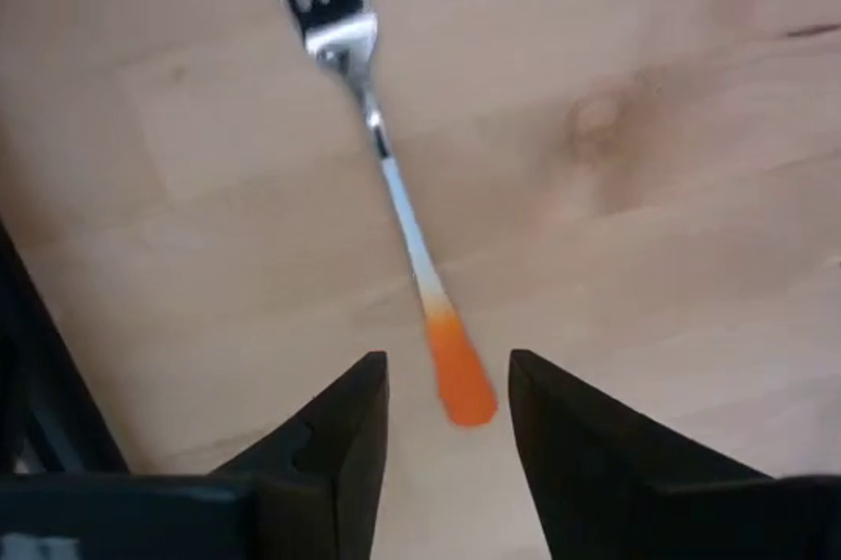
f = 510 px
Compared with the fingertips, the fork at (460, 369) sits off to the side by 1.5 cm right.
The forward offset of the fork at (460, 369) from the gripper's fingertips along the gripper's axis is 7.4 cm.
